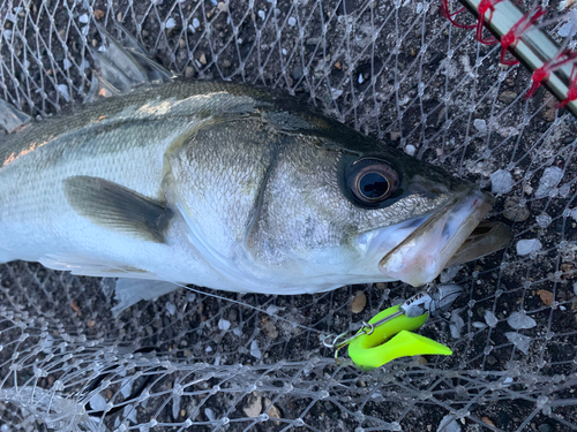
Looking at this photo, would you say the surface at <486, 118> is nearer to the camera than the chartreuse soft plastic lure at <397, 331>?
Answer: no
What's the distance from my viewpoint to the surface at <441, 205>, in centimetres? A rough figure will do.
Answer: 20 centimetres
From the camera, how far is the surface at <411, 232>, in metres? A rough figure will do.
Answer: 0.20 metres
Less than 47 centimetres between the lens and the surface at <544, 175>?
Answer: yes
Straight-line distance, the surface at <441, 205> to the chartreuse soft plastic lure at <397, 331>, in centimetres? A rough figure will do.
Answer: 7 centimetres
